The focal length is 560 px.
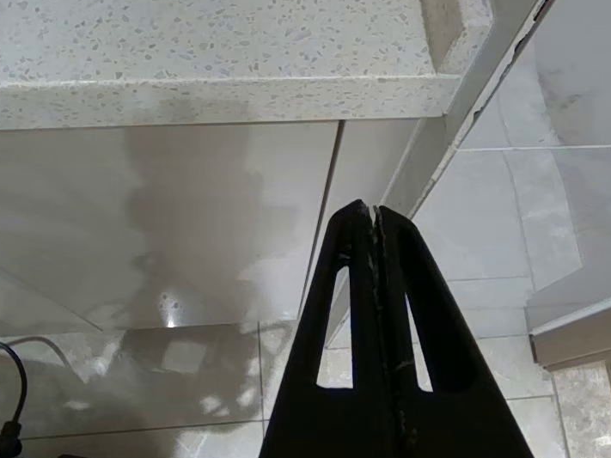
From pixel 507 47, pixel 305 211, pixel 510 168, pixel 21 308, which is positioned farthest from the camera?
pixel 21 308

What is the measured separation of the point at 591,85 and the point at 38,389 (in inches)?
40.95

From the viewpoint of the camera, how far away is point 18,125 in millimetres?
309

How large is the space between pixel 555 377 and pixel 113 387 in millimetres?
926

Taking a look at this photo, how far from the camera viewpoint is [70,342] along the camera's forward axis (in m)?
1.050

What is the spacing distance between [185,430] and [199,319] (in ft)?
0.778

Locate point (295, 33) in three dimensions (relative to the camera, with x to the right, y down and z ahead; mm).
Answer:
(-5, -100, 287)

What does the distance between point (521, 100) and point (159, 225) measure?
0.360 m

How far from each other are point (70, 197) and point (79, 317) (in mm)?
519

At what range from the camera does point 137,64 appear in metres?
0.275

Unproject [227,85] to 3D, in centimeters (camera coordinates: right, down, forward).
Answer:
(-3.8, -7.1, 27.9)

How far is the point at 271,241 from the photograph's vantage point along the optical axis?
2.009 ft

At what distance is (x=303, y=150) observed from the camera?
0.403 metres

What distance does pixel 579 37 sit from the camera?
10.32 inches

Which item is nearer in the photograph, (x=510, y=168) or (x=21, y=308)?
(x=510, y=168)

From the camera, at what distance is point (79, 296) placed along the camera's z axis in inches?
30.95

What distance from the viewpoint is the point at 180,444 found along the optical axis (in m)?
1.035

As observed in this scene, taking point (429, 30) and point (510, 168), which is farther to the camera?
point (510, 168)

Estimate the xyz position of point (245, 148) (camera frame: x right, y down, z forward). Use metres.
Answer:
(-0.042, -0.057, 0.397)

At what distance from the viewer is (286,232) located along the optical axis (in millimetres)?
589

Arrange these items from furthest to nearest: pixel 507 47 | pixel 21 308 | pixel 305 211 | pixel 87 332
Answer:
pixel 87 332
pixel 21 308
pixel 305 211
pixel 507 47

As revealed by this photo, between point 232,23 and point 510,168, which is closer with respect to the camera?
point 232,23

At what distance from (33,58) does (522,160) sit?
1.014 feet
